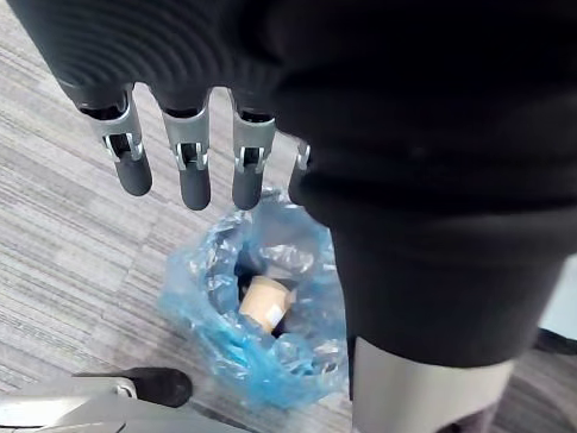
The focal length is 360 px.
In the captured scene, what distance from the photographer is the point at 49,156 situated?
581 millimetres

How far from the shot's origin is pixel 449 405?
73 mm

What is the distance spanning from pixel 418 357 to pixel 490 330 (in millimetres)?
13

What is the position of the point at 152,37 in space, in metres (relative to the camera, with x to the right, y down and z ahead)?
(-0.024, -0.031, 0.066)

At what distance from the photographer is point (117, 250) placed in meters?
0.570

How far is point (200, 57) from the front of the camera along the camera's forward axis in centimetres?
6.7

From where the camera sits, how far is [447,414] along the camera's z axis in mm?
74

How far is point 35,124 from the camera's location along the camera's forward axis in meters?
0.591

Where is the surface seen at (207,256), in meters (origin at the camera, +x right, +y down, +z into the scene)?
(-0.083, 0.041, 0.359)

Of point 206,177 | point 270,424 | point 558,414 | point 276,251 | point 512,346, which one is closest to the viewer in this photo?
point 512,346

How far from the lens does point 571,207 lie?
51 mm

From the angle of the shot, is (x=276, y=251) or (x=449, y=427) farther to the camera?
(x=276, y=251)

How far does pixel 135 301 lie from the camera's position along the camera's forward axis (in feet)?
1.813

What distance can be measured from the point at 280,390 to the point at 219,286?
12.1cm

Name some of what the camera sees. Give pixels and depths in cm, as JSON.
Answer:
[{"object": "blue bag", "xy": [231, 333], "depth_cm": 33.9}]

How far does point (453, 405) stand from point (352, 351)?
2.2cm

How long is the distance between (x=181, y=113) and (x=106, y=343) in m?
0.515

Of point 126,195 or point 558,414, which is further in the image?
point 558,414
